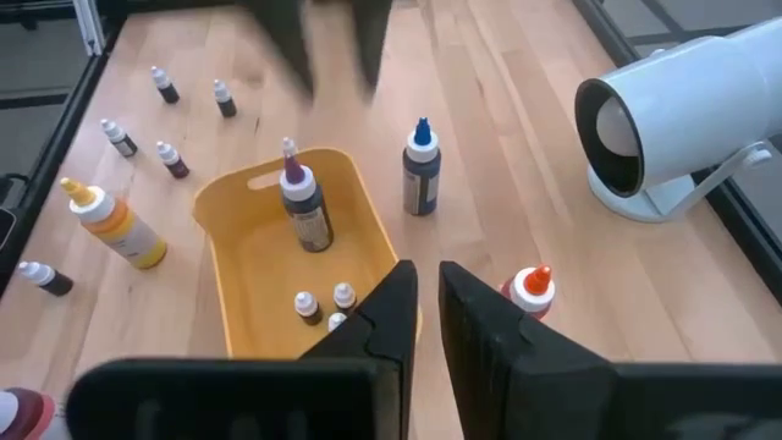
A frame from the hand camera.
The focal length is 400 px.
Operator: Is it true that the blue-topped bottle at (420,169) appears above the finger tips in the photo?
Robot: yes
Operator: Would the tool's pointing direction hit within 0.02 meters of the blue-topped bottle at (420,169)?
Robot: no
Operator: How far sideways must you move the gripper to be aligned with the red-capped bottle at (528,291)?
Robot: 0.081 meters right
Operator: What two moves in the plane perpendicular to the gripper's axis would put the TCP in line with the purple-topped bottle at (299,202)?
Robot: 0.084 meters left and 0.046 meters down
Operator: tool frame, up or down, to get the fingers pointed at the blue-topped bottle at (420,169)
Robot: down
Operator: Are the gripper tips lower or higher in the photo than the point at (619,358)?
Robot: higher
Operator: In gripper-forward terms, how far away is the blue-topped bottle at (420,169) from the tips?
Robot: ~0.251 meters
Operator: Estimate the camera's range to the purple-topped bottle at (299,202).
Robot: ~0.325 meters
